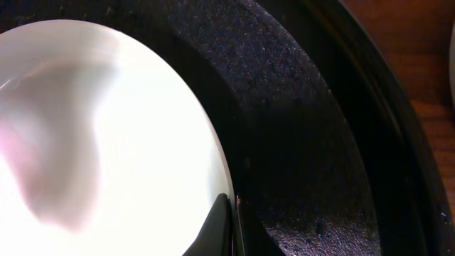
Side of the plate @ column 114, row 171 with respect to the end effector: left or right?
Left
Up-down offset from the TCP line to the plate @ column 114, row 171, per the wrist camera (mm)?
Up: 2 mm
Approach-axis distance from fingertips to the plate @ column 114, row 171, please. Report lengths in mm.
~25 mm
